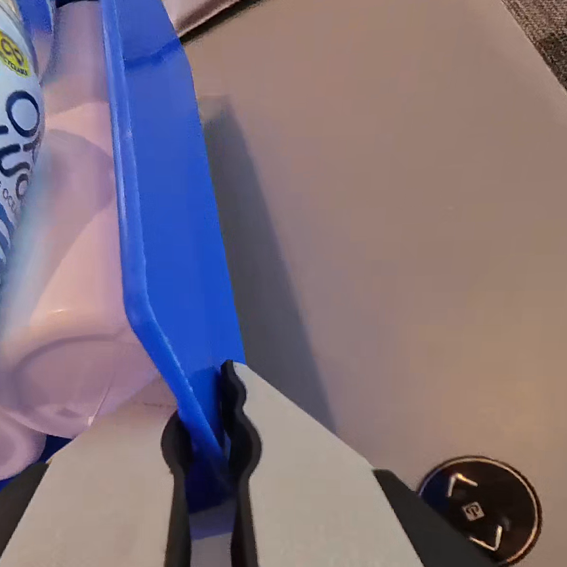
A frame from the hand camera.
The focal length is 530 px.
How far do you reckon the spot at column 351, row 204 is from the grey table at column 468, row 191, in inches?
approx. 1.8 inches
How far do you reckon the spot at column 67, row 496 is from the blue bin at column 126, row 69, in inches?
approx. 4.5 inches
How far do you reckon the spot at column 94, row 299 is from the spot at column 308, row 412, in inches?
approx. 4.1 inches
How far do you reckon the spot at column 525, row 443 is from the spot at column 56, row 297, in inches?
approx. 5.6 inches
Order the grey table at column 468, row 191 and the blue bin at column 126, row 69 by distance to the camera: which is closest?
the blue bin
